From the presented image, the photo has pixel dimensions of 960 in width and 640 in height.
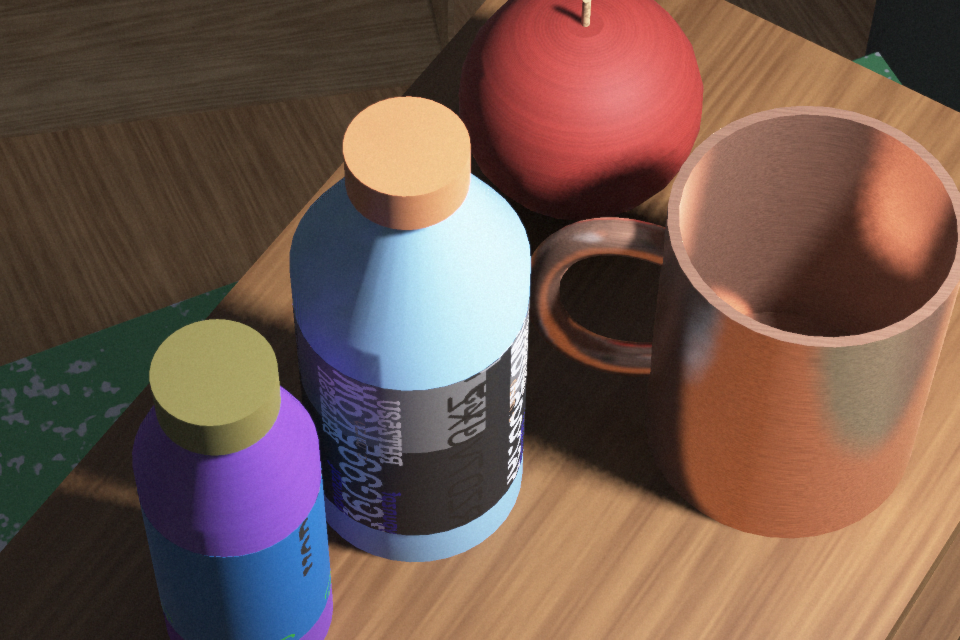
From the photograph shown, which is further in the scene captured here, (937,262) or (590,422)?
(590,422)

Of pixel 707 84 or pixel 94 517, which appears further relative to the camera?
pixel 707 84

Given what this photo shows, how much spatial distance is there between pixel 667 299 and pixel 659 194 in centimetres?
11.7

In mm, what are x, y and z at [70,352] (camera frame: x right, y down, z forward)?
(-225, 18, 1348)

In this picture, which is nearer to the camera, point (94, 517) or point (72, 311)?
point (94, 517)

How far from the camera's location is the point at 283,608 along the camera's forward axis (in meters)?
0.631

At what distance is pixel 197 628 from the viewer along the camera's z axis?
63.7 cm

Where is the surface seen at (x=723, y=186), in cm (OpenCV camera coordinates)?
(6.6, -3.6, 66.3)

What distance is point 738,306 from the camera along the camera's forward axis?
71.9 cm

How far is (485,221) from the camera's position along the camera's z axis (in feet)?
1.956

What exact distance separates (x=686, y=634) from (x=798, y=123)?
0.464 feet

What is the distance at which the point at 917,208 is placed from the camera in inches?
25.78

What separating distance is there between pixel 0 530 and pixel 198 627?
672mm

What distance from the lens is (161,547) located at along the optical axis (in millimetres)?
611

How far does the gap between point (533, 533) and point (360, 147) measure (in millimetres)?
154

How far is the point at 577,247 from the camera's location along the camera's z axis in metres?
0.645

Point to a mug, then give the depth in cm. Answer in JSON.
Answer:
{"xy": [792, 263], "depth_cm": 70.3}

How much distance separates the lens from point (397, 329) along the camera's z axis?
593 millimetres
